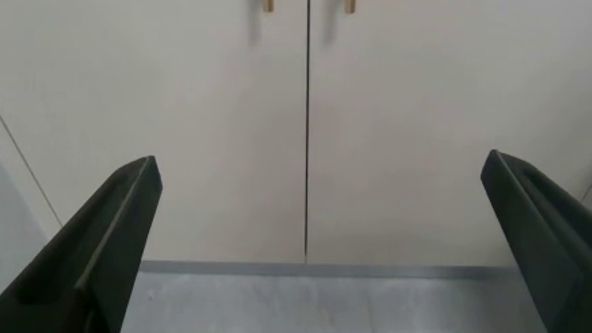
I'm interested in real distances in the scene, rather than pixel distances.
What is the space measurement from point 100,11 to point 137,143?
17.0 centimetres

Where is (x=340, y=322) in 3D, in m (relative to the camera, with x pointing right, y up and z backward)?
(0.076, -0.274, -0.754)

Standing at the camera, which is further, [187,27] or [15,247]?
[15,247]

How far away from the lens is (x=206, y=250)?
71.4 centimetres

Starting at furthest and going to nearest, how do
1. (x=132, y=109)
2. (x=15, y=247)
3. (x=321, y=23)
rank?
(x=15, y=247)
(x=132, y=109)
(x=321, y=23)

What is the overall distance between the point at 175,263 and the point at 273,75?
0.450m

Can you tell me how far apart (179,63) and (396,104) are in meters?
0.256

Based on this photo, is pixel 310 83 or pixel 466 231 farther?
pixel 466 231

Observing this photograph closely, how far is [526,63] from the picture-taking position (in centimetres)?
49.4

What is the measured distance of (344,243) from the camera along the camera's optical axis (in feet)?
2.306

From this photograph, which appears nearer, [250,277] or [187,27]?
[187,27]

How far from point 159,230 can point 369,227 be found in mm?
329

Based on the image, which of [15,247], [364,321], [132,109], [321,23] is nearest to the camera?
[321,23]

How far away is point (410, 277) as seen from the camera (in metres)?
0.814

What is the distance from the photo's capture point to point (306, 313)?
2.516ft

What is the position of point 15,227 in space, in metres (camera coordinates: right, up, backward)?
(-0.401, -0.087, -0.612)

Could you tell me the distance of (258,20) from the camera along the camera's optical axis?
0.461m

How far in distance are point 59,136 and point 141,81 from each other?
14.7cm

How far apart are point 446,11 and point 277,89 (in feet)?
0.649

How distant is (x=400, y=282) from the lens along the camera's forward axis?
812 mm

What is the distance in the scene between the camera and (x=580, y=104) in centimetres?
52.9

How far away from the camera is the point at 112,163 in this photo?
58.7cm

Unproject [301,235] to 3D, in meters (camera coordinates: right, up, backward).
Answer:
(0.007, -0.110, -0.690)
